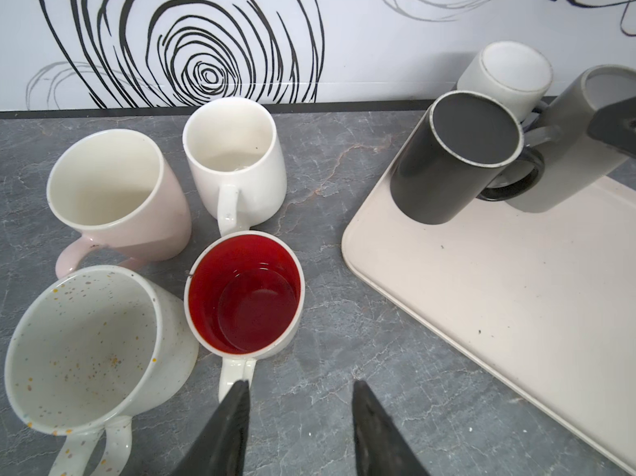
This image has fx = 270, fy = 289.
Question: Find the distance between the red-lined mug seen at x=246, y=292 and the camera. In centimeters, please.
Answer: 26.5

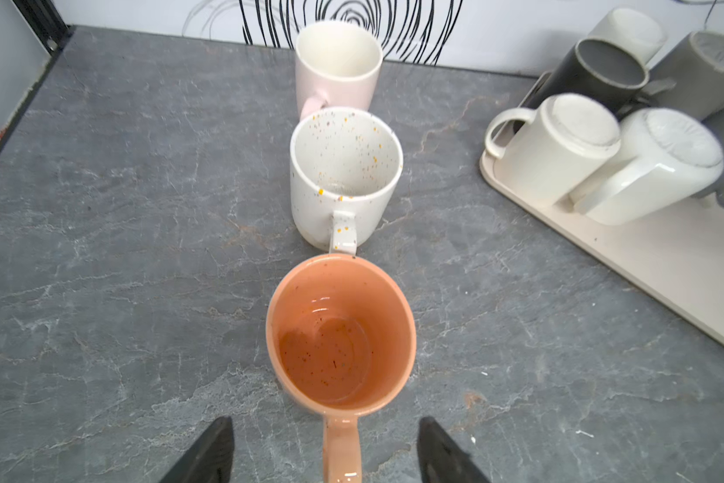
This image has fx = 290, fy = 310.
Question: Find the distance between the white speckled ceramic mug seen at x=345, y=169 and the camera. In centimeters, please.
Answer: 30.0

